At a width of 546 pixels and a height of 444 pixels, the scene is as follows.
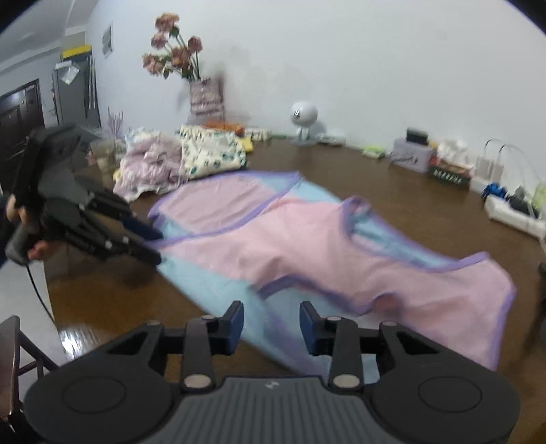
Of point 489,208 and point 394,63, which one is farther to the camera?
point 394,63

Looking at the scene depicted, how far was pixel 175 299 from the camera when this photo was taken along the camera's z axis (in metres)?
0.207

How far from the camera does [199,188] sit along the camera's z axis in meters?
0.376

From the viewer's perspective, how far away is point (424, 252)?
0.842 feet

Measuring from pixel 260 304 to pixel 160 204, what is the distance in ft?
0.762

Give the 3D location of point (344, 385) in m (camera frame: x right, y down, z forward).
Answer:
(0.016, 0.034, 0.053)

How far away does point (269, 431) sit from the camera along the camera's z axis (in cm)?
4.0

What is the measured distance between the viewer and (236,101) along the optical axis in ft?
2.767

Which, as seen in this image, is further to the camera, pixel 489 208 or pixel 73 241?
pixel 489 208

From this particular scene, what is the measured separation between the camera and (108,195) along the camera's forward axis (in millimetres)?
261

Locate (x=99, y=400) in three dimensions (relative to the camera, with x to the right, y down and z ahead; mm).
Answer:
(-41, 35, 40)

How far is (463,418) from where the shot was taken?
0.113 feet

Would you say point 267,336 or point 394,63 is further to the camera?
point 394,63

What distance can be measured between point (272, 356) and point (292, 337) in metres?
0.021

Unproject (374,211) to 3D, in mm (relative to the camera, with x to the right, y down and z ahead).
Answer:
(136, -49, 334)

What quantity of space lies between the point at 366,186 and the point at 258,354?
13.18 inches

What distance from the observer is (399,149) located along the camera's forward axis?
523mm

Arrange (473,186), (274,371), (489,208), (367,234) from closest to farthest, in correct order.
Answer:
(274,371)
(367,234)
(489,208)
(473,186)

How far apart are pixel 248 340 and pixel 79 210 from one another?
21.6 cm

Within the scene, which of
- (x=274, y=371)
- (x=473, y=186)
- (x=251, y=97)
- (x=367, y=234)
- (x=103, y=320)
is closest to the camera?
(x=274, y=371)

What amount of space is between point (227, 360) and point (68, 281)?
0.208 meters

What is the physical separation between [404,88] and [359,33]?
196 millimetres

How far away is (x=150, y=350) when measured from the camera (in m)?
0.064
